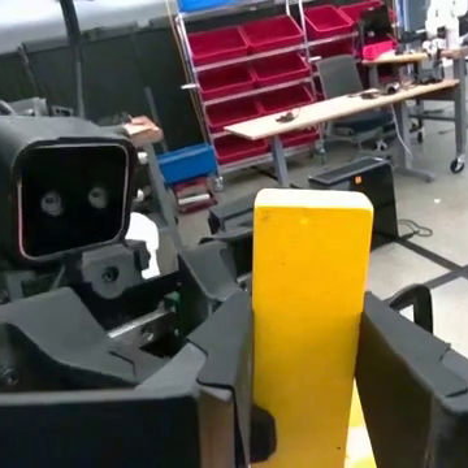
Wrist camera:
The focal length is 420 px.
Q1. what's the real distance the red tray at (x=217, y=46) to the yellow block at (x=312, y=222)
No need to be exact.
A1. 443 centimetres.

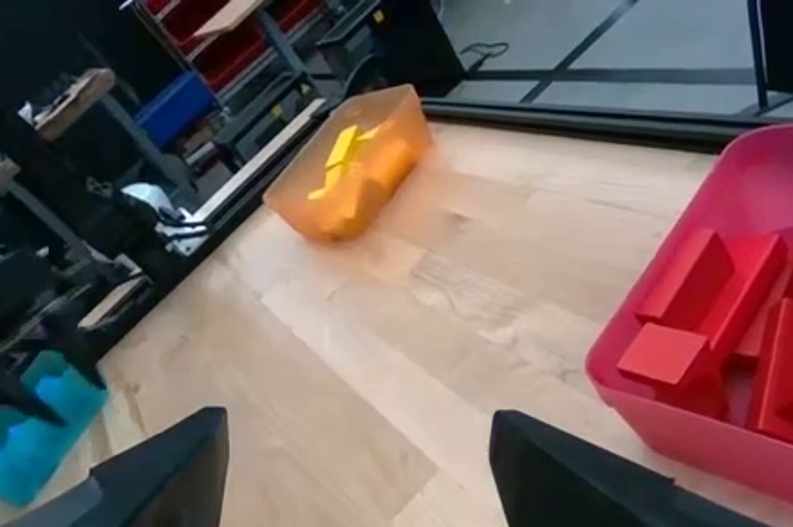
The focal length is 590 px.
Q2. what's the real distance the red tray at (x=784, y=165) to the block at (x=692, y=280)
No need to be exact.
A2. 9 centimetres.

